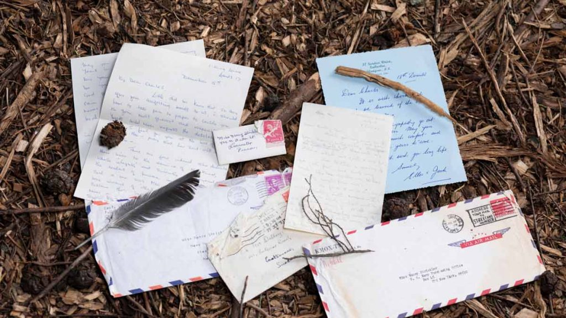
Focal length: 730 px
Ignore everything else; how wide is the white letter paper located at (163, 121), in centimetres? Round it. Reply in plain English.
The real-world width of the white letter paper located at (163, 121) is close to 16 centimetres.
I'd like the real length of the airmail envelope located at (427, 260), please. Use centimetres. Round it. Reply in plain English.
The real-world length of the airmail envelope located at (427, 260) comes to approximately 22 centimetres.
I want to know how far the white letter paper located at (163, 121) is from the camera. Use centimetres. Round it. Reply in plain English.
Seen from the camera, the white letter paper located at (163, 121) lies at a depth of 75 centimetres.
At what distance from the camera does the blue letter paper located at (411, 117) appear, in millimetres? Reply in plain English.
The blue letter paper located at (411, 117) lies at roughly 773 millimetres from the camera.
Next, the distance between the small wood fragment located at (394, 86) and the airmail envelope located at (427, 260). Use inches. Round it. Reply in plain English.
Measured in 3D, the distance from the small wood fragment located at (394, 86) to the airmail envelope located at (427, 260) is 7 inches.
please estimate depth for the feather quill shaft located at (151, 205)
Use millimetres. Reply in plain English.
Along the camera's viewing axis, the feather quill shaft located at (151, 205) is 728 millimetres out.
